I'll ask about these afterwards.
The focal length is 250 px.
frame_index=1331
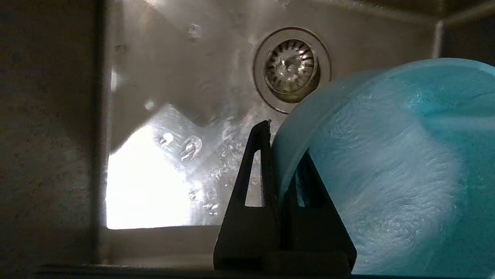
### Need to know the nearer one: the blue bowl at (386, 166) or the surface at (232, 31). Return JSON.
{"value": "blue bowl at (386, 166)"}

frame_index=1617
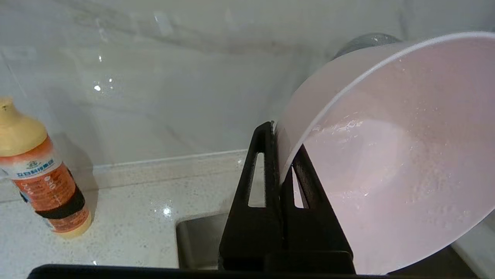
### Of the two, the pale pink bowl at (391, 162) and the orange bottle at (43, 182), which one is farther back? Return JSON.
{"value": "orange bottle"}

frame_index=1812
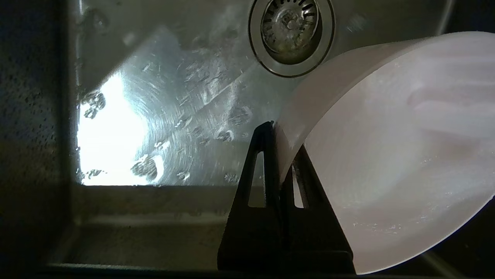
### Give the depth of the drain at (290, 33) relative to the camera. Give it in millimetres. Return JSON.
{"value_mm": 306}

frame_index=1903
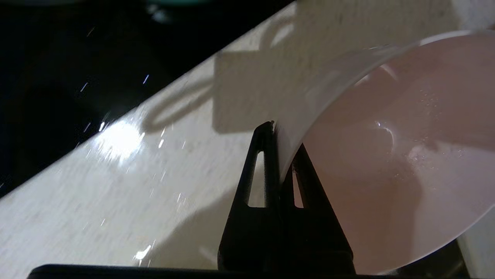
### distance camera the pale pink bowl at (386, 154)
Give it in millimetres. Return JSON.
{"value_mm": 167}

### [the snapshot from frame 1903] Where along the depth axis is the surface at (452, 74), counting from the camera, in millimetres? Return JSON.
{"value_mm": 124}

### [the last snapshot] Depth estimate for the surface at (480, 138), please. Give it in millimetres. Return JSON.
{"value_mm": 137}

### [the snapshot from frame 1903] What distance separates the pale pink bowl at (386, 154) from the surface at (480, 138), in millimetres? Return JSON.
{"value_mm": 47}

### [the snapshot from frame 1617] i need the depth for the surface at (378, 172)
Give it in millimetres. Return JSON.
{"value_mm": 167}

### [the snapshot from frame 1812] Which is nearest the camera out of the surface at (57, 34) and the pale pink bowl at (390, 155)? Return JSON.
{"value": "pale pink bowl at (390, 155)"}

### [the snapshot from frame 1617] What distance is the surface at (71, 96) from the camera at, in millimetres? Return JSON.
{"value_mm": 370}

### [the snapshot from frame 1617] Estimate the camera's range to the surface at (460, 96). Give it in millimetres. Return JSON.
{"value_mm": 131}

